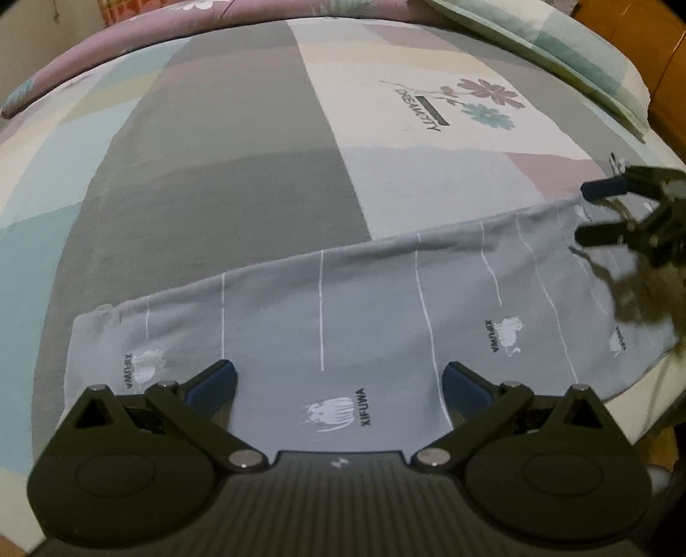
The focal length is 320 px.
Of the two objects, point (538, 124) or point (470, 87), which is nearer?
point (538, 124)

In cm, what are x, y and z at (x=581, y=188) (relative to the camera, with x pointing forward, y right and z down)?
(23.9, 23.9, -10.1)

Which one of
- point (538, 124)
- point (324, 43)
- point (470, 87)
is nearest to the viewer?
point (538, 124)

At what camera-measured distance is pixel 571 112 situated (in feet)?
1.28

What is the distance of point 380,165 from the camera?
0.24 metres

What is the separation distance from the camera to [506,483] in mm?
48

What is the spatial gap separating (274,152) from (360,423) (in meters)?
0.21

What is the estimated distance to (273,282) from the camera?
17.4 centimetres

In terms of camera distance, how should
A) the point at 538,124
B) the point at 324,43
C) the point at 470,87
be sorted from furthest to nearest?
the point at 324,43 > the point at 470,87 > the point at 538,124

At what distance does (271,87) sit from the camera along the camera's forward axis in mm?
321

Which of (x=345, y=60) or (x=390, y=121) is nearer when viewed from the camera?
(x=390, y=121)

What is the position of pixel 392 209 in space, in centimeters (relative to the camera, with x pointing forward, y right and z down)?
(21.1, 3.5, -5.4)

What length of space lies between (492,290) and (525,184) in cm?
14.1

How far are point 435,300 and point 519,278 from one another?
64 millimetres

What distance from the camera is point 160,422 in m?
0.08

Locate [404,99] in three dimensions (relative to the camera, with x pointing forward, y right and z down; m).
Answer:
(0.316, 0.073, -0.219)

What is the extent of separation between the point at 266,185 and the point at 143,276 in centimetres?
10.8

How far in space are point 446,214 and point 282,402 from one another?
162mm

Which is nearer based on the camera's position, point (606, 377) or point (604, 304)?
point (606, 377)

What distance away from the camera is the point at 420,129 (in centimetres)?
27.7

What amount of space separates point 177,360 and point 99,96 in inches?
21.71

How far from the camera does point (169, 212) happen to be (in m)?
0.21

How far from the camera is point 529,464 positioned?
52mm
